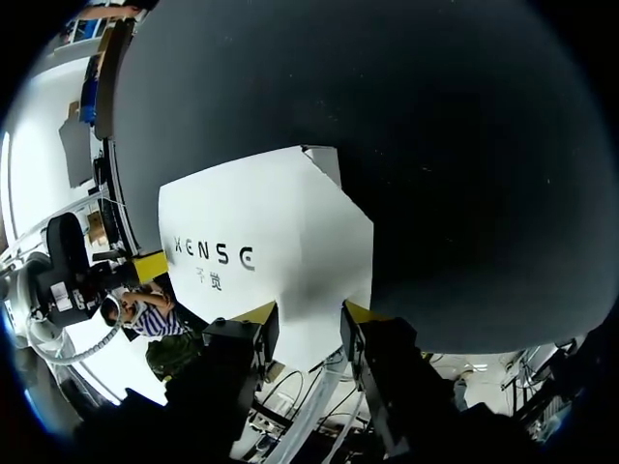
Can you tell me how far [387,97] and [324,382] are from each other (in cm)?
103.4

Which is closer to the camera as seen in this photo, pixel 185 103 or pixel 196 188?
pixel 196 188

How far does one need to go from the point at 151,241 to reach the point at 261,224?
17.28 inches

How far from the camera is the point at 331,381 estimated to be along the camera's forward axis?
77.7 centimetres

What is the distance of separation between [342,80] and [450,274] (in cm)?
14.9

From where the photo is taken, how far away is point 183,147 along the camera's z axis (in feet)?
0.65

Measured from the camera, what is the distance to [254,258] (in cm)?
12.7

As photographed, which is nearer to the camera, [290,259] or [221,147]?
[290,259]

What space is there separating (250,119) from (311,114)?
0.06m

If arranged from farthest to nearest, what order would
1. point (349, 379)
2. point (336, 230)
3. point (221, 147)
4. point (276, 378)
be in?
point (276, 378)
point (349, 379)
point (221, 147)
point (336, 230)

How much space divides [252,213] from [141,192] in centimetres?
39.9

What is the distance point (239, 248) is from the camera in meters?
0.13

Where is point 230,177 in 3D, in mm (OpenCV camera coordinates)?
(-54, -36, 123)

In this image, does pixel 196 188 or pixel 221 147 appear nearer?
pixel 196 188

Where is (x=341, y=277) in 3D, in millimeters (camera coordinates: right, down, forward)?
(17, 26, 114)

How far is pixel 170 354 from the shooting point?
1.15 meters

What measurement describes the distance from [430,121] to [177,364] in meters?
1.92

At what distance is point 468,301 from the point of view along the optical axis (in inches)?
4.50

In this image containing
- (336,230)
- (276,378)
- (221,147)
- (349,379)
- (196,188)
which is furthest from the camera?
(276,378)

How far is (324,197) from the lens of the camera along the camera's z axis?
4.04 inches

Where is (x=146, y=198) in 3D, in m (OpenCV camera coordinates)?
(-0.342, -0.071, 0.313)

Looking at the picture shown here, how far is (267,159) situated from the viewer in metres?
0.11

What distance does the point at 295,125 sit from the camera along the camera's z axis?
0.13 metres
